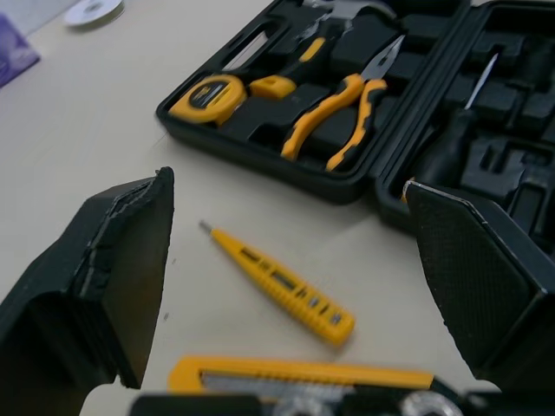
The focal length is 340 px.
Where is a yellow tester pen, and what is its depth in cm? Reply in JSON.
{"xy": [303, 301], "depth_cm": 19.2}
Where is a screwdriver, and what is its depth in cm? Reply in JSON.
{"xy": [438, 166], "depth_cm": 21.1}
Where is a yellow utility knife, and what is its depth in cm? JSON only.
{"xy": [367, 84], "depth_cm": 26.9}
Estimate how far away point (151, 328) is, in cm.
7.5
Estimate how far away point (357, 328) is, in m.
0.18
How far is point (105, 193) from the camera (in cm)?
7.3
